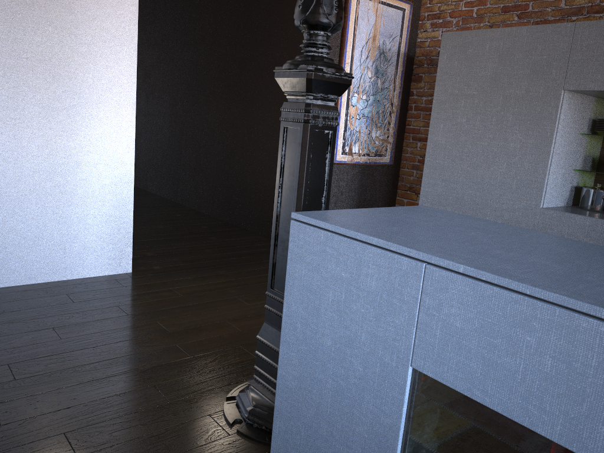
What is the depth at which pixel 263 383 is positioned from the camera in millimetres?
1955

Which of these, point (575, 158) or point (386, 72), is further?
point (386, 72)

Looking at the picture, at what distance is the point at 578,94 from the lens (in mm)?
3261

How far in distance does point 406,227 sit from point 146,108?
603 centimetres

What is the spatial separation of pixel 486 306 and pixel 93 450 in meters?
1.35

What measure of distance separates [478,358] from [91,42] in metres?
2.88

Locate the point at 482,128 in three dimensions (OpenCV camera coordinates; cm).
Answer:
(123, -69, 355)

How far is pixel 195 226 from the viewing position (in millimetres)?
5087

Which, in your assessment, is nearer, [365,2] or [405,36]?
[365,2]

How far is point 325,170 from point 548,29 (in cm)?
221

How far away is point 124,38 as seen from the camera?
3.16 metres

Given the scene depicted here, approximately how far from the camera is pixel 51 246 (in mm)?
3156

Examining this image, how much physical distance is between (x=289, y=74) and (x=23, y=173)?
1996 millimetres

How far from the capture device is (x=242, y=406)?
77.6 inches

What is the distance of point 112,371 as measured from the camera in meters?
2.20

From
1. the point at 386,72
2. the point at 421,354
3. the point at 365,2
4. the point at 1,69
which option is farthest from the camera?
the point at 386,72

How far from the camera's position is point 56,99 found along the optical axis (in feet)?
9.83

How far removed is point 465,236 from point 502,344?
16.5 inches

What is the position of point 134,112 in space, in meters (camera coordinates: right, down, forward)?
(-1.05, -0.74, 3.30)

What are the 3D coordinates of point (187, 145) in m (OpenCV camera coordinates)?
(-1.30, -0.96, 5.97)

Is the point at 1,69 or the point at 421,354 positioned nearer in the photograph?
the point at 421,354

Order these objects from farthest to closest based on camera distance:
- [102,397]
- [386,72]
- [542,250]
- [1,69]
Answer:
[386,72], [1,69], [102,397], [542,250]

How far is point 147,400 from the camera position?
6.59ft
